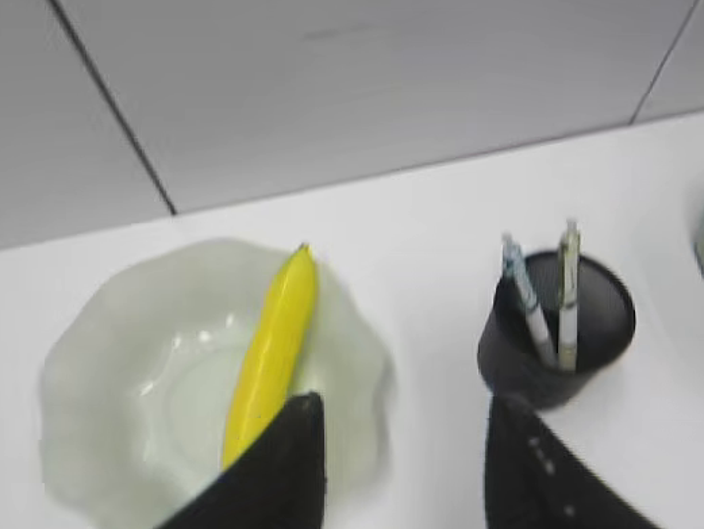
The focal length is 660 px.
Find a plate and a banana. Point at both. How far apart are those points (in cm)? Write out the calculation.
Plate: at (107, 410), depth ≈ 44.5 cm
Banana: at (273, 348), depth ≈ 42.8 cm
Offset across the image ≈ 12.1 cm
Depth offset = 44.5 − 42.8 = 1.7 cm
Distance = √(offset across the image² + depth offset²) = √(12.1² + 1.7²) = 12.2 cm
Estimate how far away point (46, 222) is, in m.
0.507
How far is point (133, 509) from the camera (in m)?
0.409
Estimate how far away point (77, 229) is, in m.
0.525
